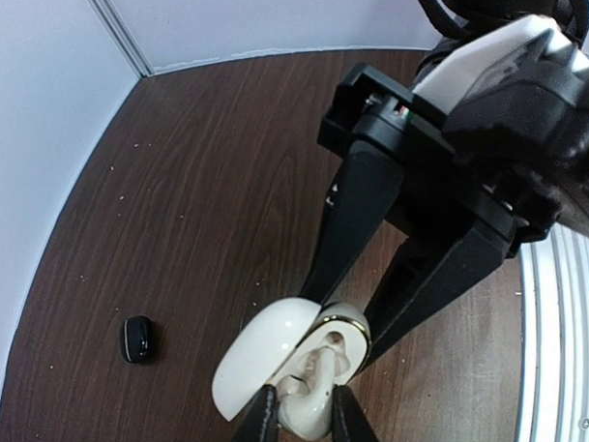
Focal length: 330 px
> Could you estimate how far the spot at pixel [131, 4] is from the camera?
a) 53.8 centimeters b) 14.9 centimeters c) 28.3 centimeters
a
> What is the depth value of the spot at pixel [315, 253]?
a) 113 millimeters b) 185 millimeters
a
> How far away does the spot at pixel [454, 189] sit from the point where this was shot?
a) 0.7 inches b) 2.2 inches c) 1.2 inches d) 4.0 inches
d
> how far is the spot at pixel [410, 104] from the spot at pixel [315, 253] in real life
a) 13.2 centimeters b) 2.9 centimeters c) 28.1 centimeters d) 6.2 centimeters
d
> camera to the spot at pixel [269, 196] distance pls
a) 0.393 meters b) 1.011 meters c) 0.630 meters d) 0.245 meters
a
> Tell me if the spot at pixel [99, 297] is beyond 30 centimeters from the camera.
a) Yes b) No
a
